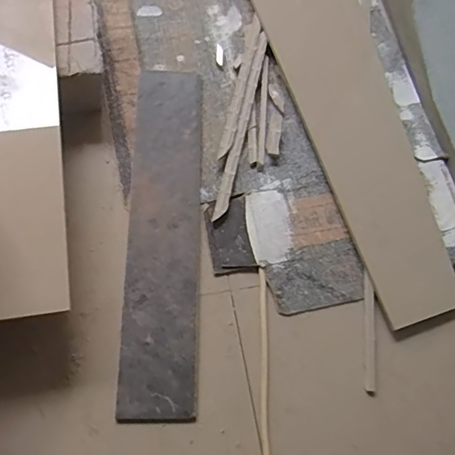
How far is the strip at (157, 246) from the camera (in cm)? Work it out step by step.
Edges: (166, 72), (154, 420)
Real size ≈ 37.8 cm
Size in pixels = √((166 - 154)² + (420 - 72)²) = 348 px
Focal length ≈ 480 px
Distance = focal length × real size / size in pixels = 480 × 37.8 / 348 = 52.1 cm
